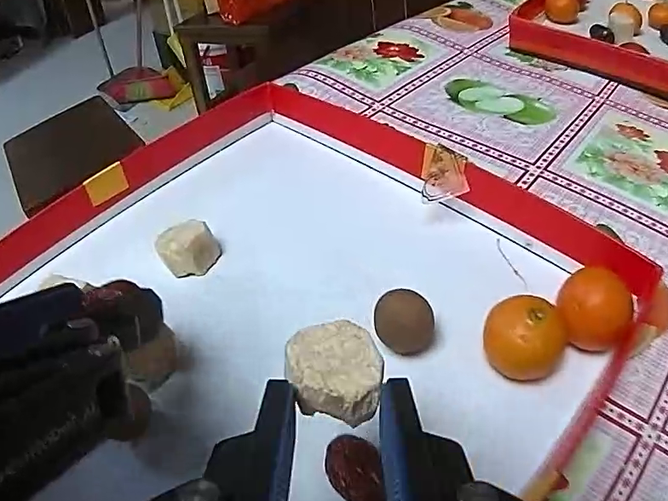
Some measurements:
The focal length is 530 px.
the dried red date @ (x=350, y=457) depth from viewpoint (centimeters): 15.3
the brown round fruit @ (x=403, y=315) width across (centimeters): 2.1
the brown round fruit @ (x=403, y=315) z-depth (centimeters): 18.1
